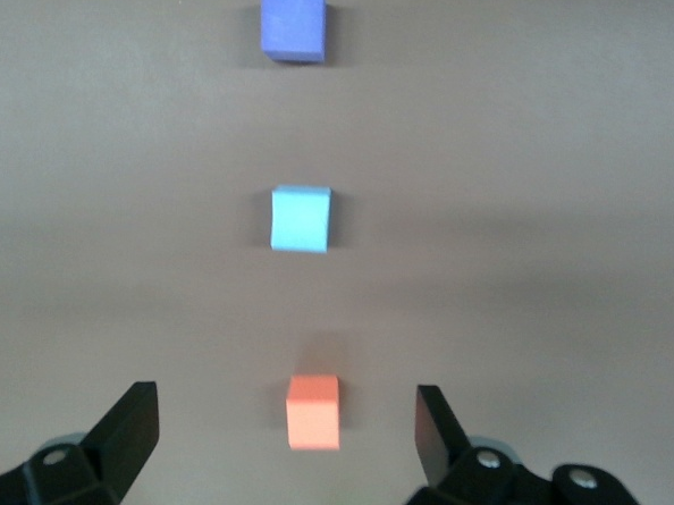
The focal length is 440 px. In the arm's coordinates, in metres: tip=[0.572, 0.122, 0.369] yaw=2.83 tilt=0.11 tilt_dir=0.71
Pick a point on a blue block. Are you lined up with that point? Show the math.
Blue block: at (301, 219)
Spot straight below the gripper: (323, 229)
Offset right in the image ≈ -0.024 m
Offset up in the image ≈ 0.011 m
Image right, in the arm's axes = (cos(yaw), sin(yaw)) = (cos(2.83), sin(2.83)) = (-0.952, 0.307)
Image up, in the arm's axes = (-sin(yaw), cos(yaw)) = (-0.307, -0.952)
Move = offset right · image right + offset up · image up = -0.024 · (-0.952, 0.307) + 0.011 · (-0.307, -0.952) = (0.019, -0.018) m
Target = tip + move = (0.572, 0.122) + (0.019, -0.018) = (0.591, 0.104) m
Length of the move = √(0.019² + (-0.018)²) = 0.026 m
Lined up (within 0.02 m)? 0.026 ≥ 0.02, so no
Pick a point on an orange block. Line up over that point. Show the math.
Orange block: at (312, 411)
Spot straight below the gripper: (323, 229)
Offset right in the image ≈ -0.016 m
Offset up in the image ≈ -0.224 m
Image right, in the arm's axes = (cos(yaw), sin(yaw)) = (cos(2.83), sin(2.83)) = (-0.952, 0.307)
Image up, in the arm's axes = (-sin(yaw), cos(yaw)) = (-0.307, -0.952)
Move = offset right · image right + offset up · image up = -0.016 · (-0.952, 0.307) + (-0.224) · (-0.307, -0.952) = (0.084, 0.208) m
Target = tip + move = (0.572, 0.122) + (0.084, 0.208) = (0.656, 0.330) m
Length of the move = √(0.084² + 0.208²) = 0.224 m
Lined up to begin with (within 0.02 m)? 0.224 ≥ 0.02, so no
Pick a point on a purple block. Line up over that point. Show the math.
Purple block: at (293, 19)
Spot straight below the gripper: (323, 229)
Offset right in the image ≈ -0.028 m
Offset up in the image ≈ 0.210 m
Image right, in the arm's axes = (cos(yaw), sin(yaw)) = (cos(2.83), sin(2.83)) = (-0.952, 0.307)
Image up, in the arm's axes = (-sin(yaw), cos(yaw)) = (-0.307, -0.952)
Move = offset right · image right + offset up · image up = -0.028 · (-0.952, 0.307) + 0.210 · (-0.307, -0.952) = (-0.038, -0.209) m
Target = tip + move = (0.572, 0.122) + (-0.038, -0.209) = (0.534, -0.087) m
Length of the move = √((-0.038)² + (-0.209)²) = 0.212 m
Lined up to begin with (within 0.02 m)? 0.212 ≥ 0.02, so no
